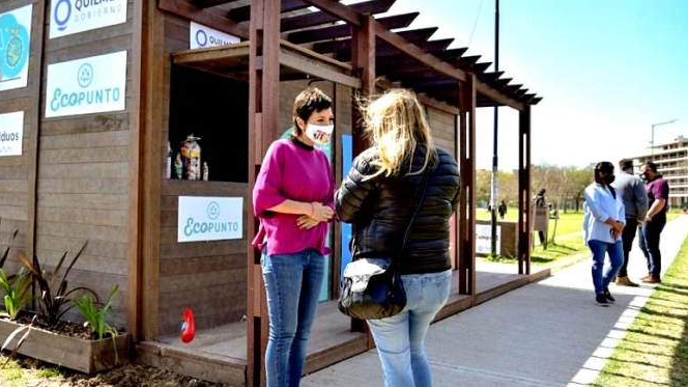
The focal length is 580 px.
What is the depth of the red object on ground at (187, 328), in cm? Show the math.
Endpoints: (190, 308), (186, 343)
Actual size ≈ 27.0 cm
Size in the image = √((190 - 186)² + (343 - 308)²) = 35 px
Distance from the camera = focal length × actual size / size in the image = 580 × 27.0 / 35 = 447.4 cm
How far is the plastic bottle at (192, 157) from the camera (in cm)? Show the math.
Endpoints: (190, 134), (190, 180)
Actual size ≈ 39.3 cm
Size in the image = 180 - 134 = 46 px
Distance from the camera = focal length × actual size / size in the image = 580 × 39.3 / 46 = 495.5 cm
